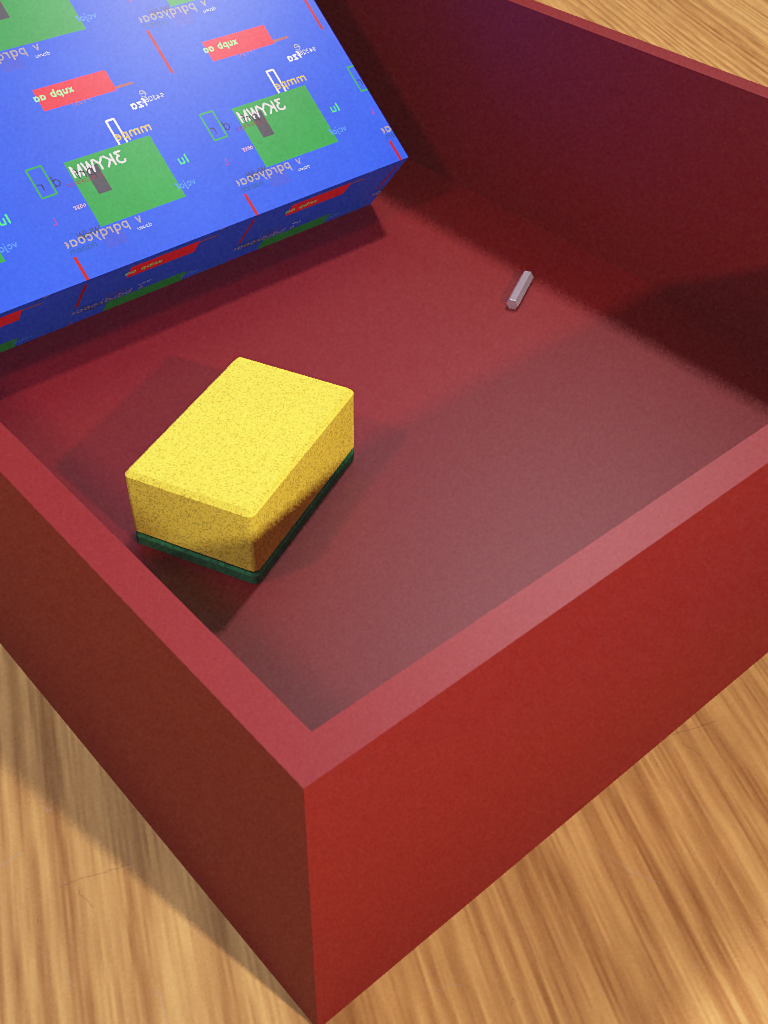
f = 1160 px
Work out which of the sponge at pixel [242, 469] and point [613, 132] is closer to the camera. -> The sponge at pixel [242, 469] is closer to the camera.
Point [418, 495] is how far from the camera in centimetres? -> 49.9cm.
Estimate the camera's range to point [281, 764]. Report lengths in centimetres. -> 25.6cm or so.
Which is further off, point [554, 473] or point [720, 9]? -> Point [720, 9], it's more distant.
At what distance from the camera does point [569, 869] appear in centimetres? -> Approximately 37.1cm.
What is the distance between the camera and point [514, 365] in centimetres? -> That's 57.1cm.
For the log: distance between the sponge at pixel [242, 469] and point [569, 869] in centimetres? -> Roughly 19.2cm in a straight line.
